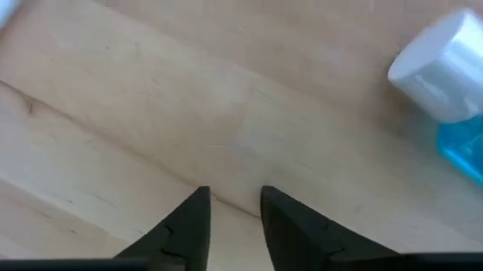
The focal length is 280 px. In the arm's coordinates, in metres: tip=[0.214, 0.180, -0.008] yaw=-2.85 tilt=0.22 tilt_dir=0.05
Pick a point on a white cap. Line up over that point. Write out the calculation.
White cap: at (457, 77)
Spot straight below the gripper: (242, 197)
Offset right in the image ≈ 0.055 m
Offset up in the image ≈ 0.048 m
Image right, in the arm's axes = (cos(yaw), sin(yaw)) = (cos(-2.85), sin(-2.85)) = (-0.958, -0.287)
Image up, in the arm's axes = (-sin(yaw), cos(yaw)) = (0.287, -0.958)
Move = offset right * image right + offset up * image up = 0.055 * (-0.958, -0.287) + 0.048 * (0.287, -0.958) = (-0.039, -0.062) m
Target = tip + move = (0.214, 0.180) + (-0.039, -0.062) = (0.175, 0.118) m
Length of the move = sqrt((-0.039)^2 + (-0.062)^2) = 0.073 m
Lined up before moving (within 0.02 m)? 0.073 >= 0.02, so no
